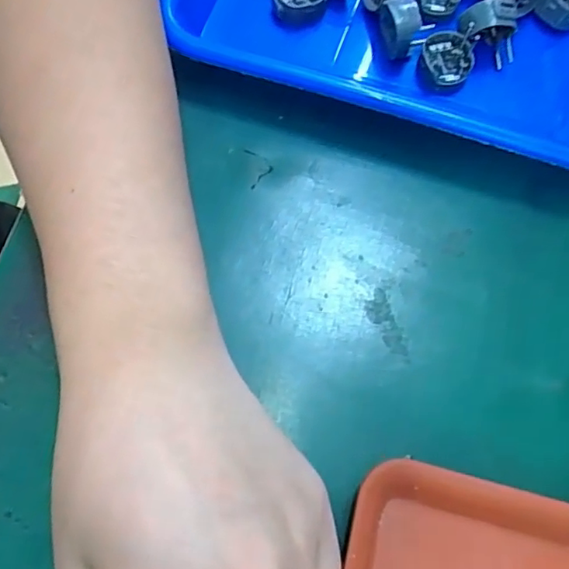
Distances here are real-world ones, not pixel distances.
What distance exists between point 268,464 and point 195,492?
3.1 cm

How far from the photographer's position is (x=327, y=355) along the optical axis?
262 mm

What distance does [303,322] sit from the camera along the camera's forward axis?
26.7cm

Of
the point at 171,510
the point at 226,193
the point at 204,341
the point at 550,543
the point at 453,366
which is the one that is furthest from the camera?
the point at 226,193

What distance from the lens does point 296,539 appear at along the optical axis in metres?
0.184

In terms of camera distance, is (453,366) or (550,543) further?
(453,366)

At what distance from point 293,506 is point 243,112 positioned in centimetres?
19.4

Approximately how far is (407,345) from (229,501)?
119mm

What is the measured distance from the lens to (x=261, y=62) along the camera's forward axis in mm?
281

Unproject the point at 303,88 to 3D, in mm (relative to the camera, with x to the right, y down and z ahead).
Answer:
(10, -96, 288)

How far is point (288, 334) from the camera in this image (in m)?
0.265

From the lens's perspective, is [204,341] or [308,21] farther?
[308,21]

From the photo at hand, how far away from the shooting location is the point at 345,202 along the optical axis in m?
0.288

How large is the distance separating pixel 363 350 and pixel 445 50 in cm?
16.5

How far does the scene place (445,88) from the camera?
0.307 meters

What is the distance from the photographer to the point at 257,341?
0.262 meters

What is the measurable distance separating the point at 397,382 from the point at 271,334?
58 millimetres

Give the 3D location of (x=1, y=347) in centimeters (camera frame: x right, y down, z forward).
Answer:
(-12.3, 2.7, 25.4)

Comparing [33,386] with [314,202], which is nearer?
[33,386]

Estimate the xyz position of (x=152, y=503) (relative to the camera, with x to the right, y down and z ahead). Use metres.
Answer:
(-0.037, 0.062, 0.168)

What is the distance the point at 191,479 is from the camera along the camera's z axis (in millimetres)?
176

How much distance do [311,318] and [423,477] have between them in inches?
3.16

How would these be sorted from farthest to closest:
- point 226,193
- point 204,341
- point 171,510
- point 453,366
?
1. point 226,193
2. point 453,366
3. point 204,341
4. point 171,510
